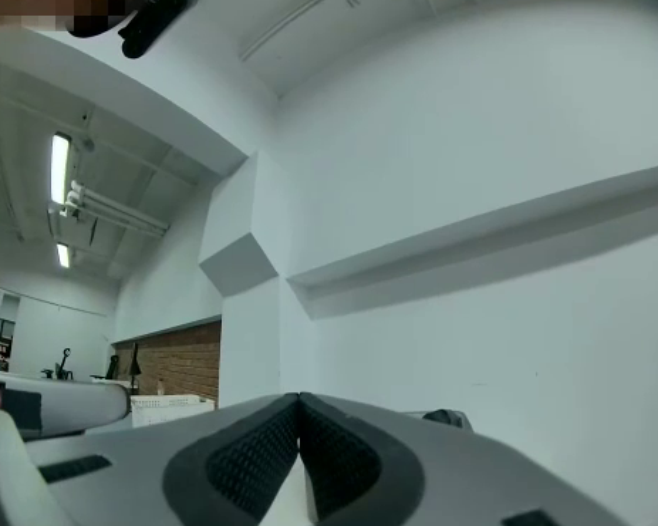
**depth from camera for point (340,127)**
0.963 m

**What is the distance between point (394,135) and point (222,239), measured point to point?**
0.795 m

**How far from the camera would you say point (397,286) is?**
0.737 m

**How far is point (306,349) from point (340,127)?**
1.008 m

**How far off is point (306,349) from whoever took this picture?**
0.781 m

**Need depth of point (222,239) from the camera.**
0.835 m

